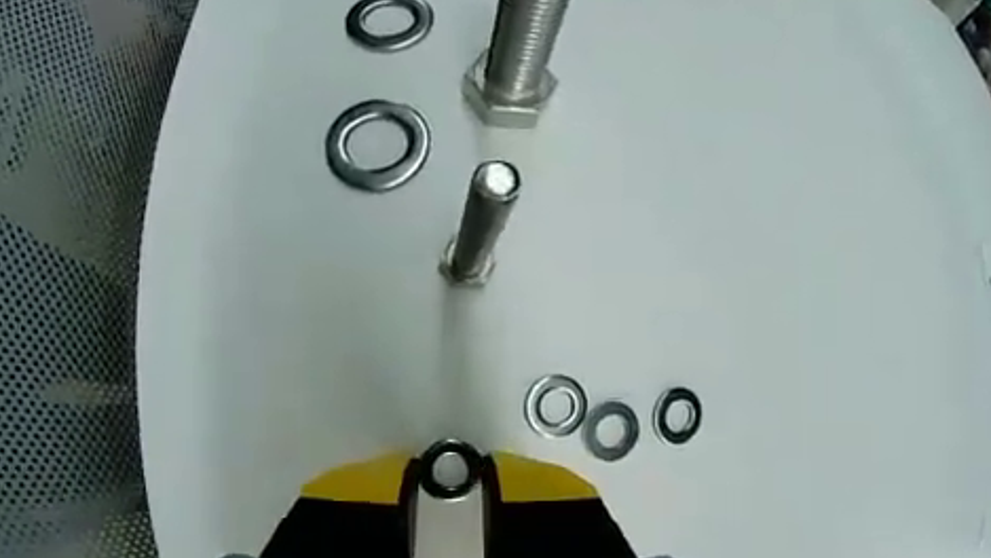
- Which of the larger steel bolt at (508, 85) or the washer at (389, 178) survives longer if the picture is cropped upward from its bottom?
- the larger steel bolt
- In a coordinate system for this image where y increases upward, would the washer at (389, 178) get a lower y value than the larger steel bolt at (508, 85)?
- yes
